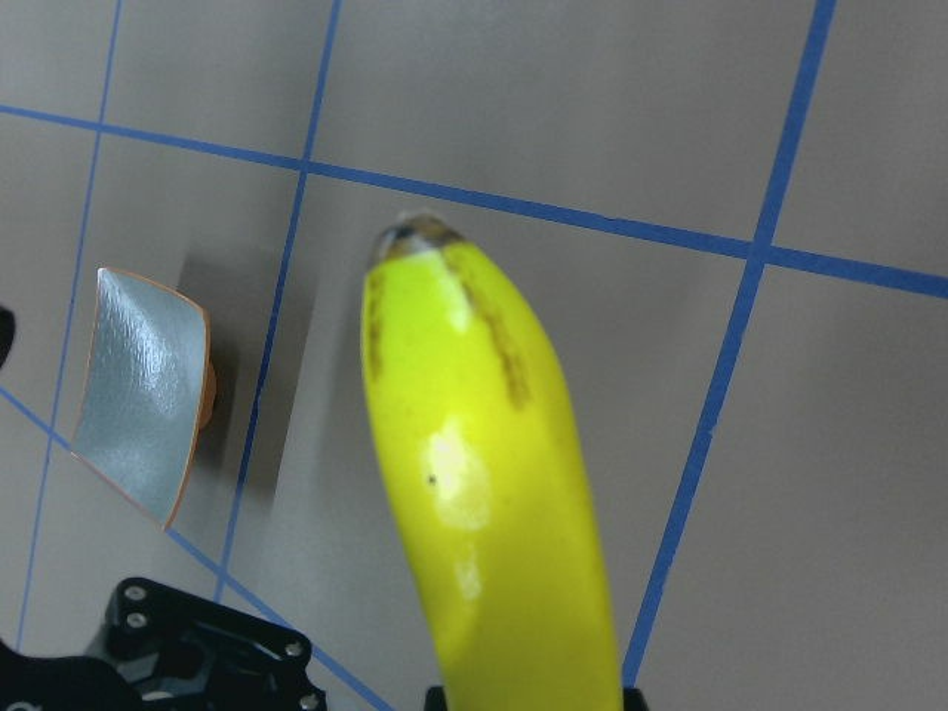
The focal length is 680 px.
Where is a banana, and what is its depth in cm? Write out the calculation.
Location: (491, 491)
Opposite edges: (386, 492), (582, 450)
Size in the image = sqrt((582 - 386)^2 + (492 - 450)^2) = 200 px
True size ≈ 3.9 cm
Distance = focal length * true size / size in the image = 680 * 3.9 / 200 = 13.3 cm
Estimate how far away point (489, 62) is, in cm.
49.5
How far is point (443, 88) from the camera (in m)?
0.520
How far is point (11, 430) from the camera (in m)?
0.983
